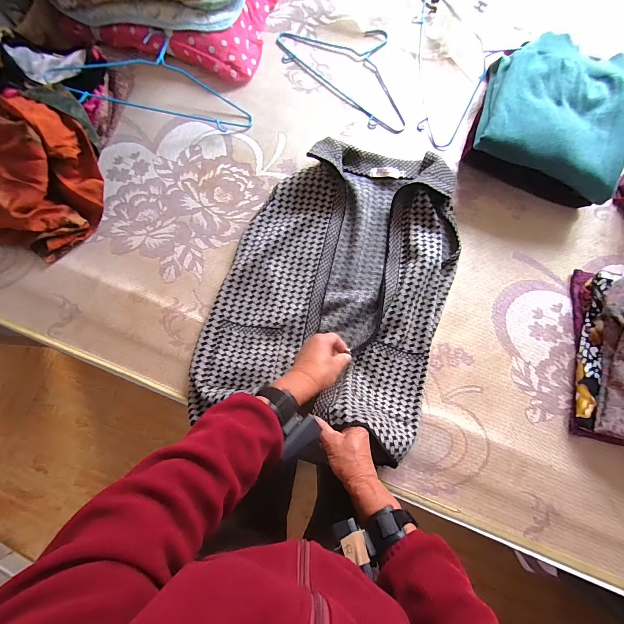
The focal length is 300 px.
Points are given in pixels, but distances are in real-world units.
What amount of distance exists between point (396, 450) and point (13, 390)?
1.617m

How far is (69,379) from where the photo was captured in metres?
1.255

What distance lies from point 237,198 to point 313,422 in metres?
0.525

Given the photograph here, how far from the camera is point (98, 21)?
2.430 ft

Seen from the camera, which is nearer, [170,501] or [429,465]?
[170,501]

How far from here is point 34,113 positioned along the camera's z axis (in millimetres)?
565

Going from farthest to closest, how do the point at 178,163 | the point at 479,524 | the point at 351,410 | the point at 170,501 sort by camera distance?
the point at 178,163 → the point at 479,524 → the point at 351,410 → the point at 170,501

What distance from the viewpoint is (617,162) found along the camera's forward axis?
58.6 cm

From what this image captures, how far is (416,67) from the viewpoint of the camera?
2.436ft

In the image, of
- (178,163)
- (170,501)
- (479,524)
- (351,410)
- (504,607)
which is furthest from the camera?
(504,607)

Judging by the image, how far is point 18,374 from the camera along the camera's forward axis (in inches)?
50.46

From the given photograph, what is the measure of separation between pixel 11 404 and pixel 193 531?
1562 millimetres

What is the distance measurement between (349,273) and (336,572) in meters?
0.482

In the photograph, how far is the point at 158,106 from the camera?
73.7 cm

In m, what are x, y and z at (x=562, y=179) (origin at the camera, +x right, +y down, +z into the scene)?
(0.511, -0.270, 0.614)

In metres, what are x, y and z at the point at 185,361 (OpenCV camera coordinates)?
(-0.252, 0.099, 0.602)

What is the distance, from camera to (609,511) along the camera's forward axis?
541 mm

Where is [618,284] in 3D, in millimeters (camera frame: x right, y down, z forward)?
(573, -51, 561)

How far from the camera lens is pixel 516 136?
0.577 m

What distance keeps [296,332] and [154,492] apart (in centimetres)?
38.1

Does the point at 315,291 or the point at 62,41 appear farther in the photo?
the point at 62,41

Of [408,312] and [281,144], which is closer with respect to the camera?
[408,312]

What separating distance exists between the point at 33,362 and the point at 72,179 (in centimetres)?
105.0
